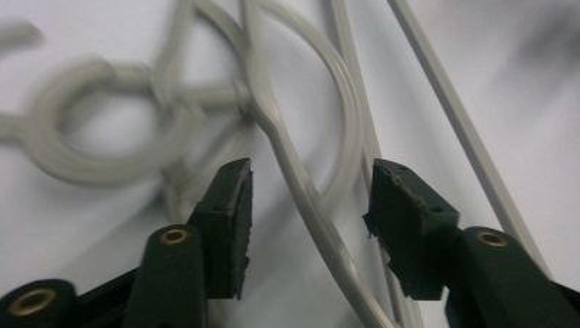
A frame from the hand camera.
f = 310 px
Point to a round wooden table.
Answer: There isn't a round wooden table in this view.
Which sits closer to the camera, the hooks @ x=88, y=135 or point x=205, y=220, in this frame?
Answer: Point x=205, y=220
